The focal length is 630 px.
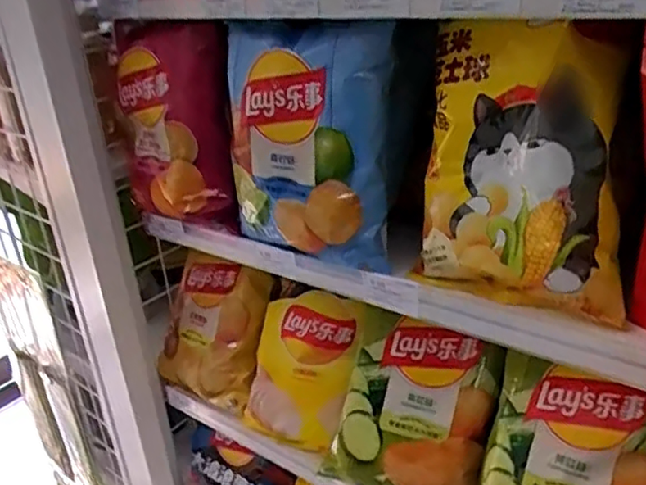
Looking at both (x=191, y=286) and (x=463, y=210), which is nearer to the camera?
(x=463, y=210)

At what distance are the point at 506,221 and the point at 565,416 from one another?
6.97 inches

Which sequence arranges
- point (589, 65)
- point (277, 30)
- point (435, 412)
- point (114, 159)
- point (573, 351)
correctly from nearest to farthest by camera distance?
point (589, 65)
point (573, 351)
point (277, 30)
point (435, 412)
point (114, 159)

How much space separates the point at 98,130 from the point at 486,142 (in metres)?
0.39

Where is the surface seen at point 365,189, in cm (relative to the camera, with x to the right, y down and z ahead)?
(3.3, -4.1, 49.3)

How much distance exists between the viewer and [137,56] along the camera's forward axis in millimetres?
570

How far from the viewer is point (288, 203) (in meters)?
0.52

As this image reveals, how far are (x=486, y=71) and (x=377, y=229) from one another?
0.15 metres

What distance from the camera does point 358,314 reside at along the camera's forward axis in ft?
2.11

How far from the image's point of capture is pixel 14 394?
256.1 cm

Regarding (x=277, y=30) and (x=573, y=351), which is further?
(x=277, y=30)

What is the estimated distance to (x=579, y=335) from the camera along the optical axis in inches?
17.30

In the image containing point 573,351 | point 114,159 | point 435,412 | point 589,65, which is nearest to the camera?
point 589,65

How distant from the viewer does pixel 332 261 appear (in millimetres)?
526

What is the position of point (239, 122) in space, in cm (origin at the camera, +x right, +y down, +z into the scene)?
(-6.9, -10.0, 52.6)

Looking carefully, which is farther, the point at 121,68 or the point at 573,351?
the point at 121,68

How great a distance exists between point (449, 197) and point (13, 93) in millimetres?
449

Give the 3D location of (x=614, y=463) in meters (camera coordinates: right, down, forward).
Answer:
(0.221, 0.167, 0.480)

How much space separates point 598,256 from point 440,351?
0.19m

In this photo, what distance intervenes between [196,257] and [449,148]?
0.40m

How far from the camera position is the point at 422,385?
56.9 cm

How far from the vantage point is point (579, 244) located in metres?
0.41

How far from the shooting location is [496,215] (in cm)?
43.9
